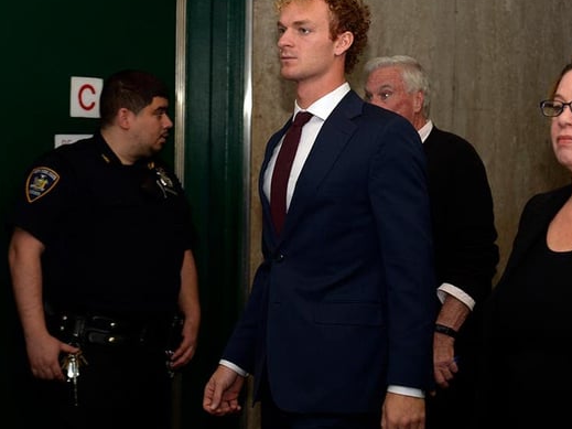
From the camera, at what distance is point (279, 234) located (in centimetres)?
276

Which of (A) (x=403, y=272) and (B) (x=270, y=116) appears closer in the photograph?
(A) (x=403, y=272)

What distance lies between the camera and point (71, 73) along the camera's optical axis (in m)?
4.00

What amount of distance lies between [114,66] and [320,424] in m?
2.02

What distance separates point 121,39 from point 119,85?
365 mm

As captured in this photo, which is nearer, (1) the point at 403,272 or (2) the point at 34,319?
(1) the point at 403,272

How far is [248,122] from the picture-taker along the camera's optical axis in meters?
4.25

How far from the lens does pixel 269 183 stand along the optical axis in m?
2.87

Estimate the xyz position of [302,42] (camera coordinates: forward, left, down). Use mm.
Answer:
(2820, -47, -485)

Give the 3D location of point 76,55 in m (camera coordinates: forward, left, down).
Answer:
(4.01, 0.83, -0.63)

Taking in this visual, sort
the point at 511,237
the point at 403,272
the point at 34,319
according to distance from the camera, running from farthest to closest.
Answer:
the point at 511,237
the point at 34,319
the point at 403,272

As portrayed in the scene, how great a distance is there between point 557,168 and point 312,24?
2.69 metres

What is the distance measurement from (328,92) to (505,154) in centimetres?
237

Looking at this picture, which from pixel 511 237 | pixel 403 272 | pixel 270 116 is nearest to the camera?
pixel 403 272

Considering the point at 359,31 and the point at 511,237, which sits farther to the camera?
the point at 511,237

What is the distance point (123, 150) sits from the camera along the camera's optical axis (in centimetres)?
381

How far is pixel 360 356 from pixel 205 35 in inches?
81.7

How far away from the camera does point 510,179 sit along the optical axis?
4995 millimetres

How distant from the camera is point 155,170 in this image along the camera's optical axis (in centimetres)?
391

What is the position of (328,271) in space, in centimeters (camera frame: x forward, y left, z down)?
(262, -11, 15)

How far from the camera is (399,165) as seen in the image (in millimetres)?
2602

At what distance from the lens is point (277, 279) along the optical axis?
270 centimetres

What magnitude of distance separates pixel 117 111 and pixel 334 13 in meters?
1.25
